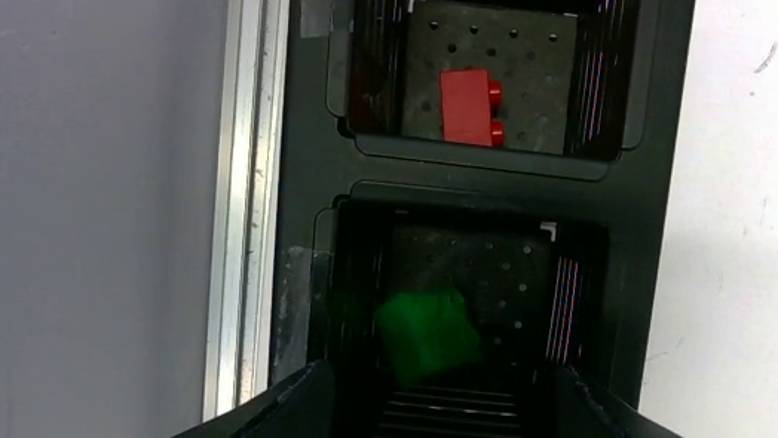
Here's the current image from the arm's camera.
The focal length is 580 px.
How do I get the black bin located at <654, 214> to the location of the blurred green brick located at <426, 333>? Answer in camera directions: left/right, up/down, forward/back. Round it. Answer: Left by 7 cm, then down by 4 cm, then forward by 9 cm.
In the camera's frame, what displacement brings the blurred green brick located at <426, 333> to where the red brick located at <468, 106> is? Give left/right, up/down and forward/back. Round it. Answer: Right by 2 cm, then up by 9 cm, then back by 3 cm.
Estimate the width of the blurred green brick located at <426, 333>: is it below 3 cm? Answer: No.
